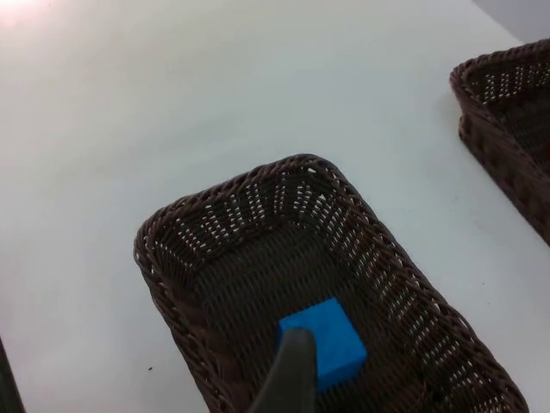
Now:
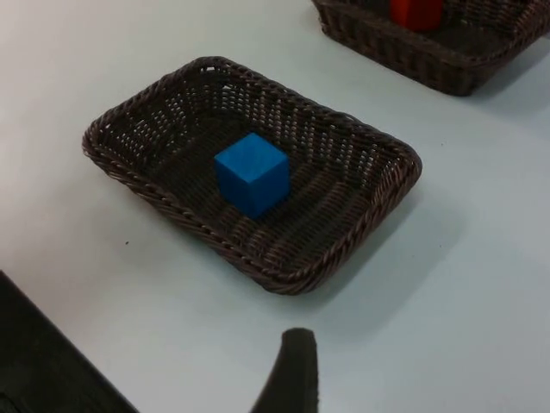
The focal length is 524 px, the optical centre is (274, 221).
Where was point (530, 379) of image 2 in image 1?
out of view
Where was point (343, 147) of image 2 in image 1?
[439, 346]
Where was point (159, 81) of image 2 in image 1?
[249, 174]
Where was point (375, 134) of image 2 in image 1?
[484, 363]
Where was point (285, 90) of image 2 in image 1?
[393, 244]
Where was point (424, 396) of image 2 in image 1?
out of view
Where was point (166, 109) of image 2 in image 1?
[246, 206]
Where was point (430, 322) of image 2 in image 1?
out of view
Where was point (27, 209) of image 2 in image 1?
[57, 278]
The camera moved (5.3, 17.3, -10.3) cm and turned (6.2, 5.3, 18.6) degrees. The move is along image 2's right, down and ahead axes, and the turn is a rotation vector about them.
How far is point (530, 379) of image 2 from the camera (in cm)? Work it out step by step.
Same point in image 1: out of view, so can't triangulate
Depth by eye ~ 39.3 cm
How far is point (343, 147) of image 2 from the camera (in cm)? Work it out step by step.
Same point in image 1: (439, 346)
Lens distortion: small
With the camera's turn undone = (439, 346) rotated by (-6.2, -5.3, -18.6) degrees = (431, 350)
Shift in y = 350 - 147 = 203 px
Pixels from centre = 350 - 221 = 129 px
Depth = (focal length * move down - pixels from centre * move ahead) / shift = (524 * 17.3 - 129 * (-10.3)) / 203 = (9065.2 - (-1328.7)) / 203 = 10393.9 / 203 = 51.2 cm
